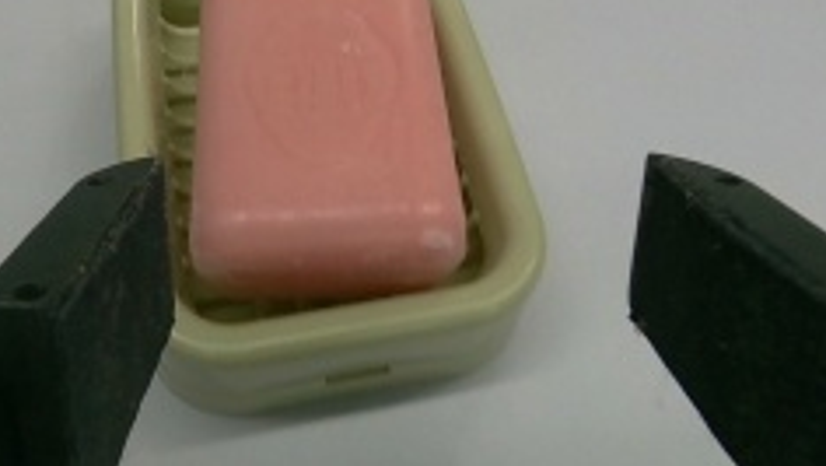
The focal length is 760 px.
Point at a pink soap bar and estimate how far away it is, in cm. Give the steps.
Pixel: (327, 208)
Edges: (197, 129), (449, 129)
Apparent size = 449 − 197 = 252 px
True size ≈ 5.1 cm
Distance from the camera = focal length × true size ÷ apparent size = 760 × 5.1 ÷ 252 = 15.4 cm
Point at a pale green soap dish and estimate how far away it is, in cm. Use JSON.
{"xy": [260, 352], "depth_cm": 14.4}
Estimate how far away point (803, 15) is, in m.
0.234
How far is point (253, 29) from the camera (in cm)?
16.5
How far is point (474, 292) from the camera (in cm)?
15.0
